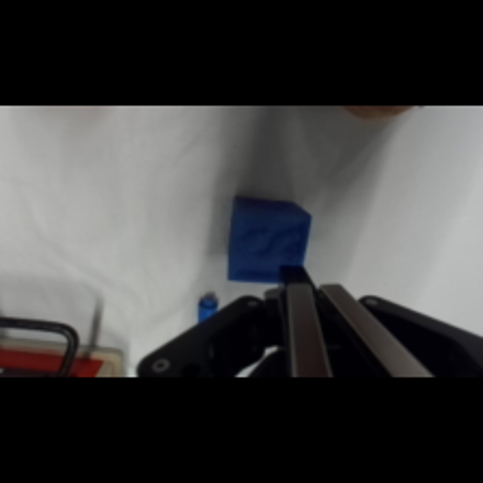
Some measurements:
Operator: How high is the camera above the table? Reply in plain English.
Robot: The camera is 22.5 centimeters above the table.
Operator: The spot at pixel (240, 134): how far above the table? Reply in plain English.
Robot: Relative to the table, the height of the spot at pixel (240, 134) is 0.0 centimeters.
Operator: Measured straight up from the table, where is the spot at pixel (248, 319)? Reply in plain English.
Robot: Measured up from the table, the spot at pixel (248, 319) is at 13.4 centimeters.
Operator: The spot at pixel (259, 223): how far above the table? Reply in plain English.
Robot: Measured up from the table, the spot at pixel (259, 223) is at 4.9 centimeters.
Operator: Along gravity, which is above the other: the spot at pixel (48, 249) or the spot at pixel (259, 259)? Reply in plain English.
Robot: The one that's higher is the spot at pixel (259, 259).
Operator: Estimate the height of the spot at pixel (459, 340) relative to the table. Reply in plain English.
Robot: Measured up from the table, the spot at pixel (459, 340) is at 15.6 centimeters.
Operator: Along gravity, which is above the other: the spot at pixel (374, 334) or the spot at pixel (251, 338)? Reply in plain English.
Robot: The one that's higher is the spot at pixel (374, 334).
